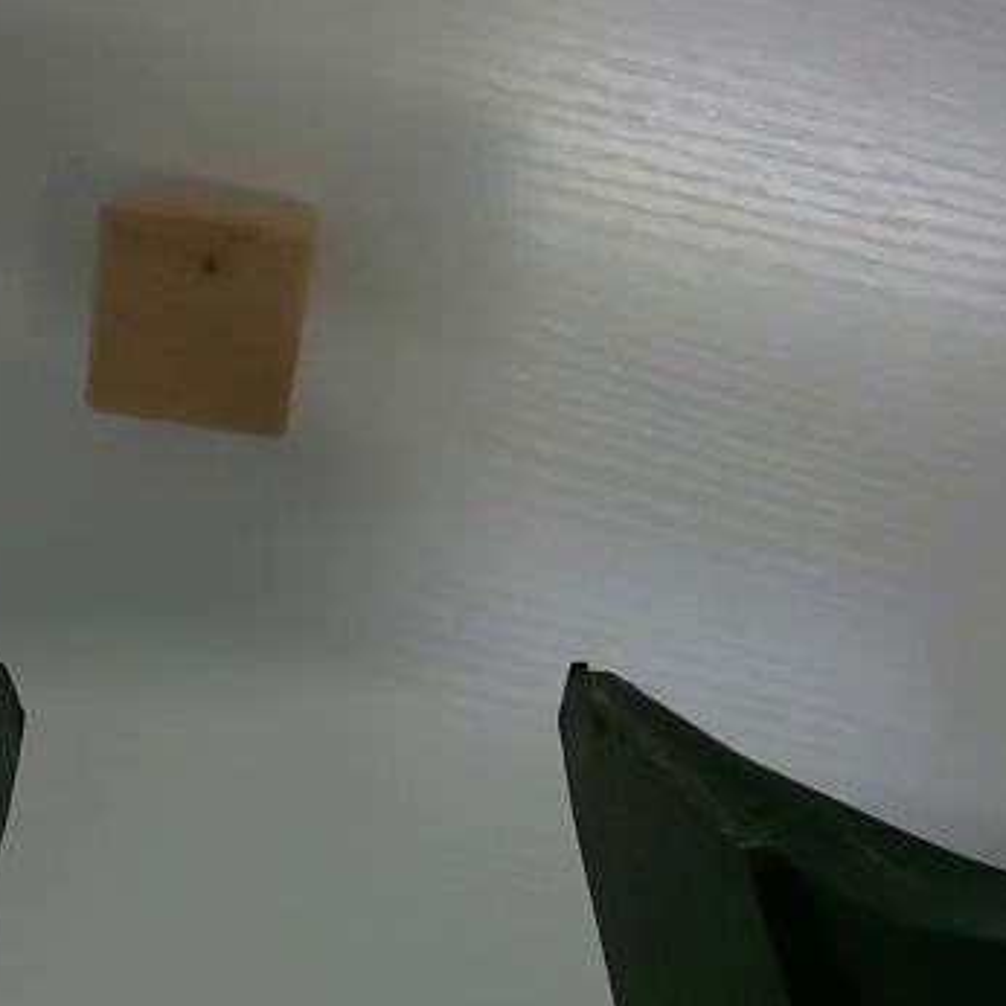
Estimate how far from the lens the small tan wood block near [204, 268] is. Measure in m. 0.159 metres
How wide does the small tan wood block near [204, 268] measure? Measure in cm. 2.9 centimetres
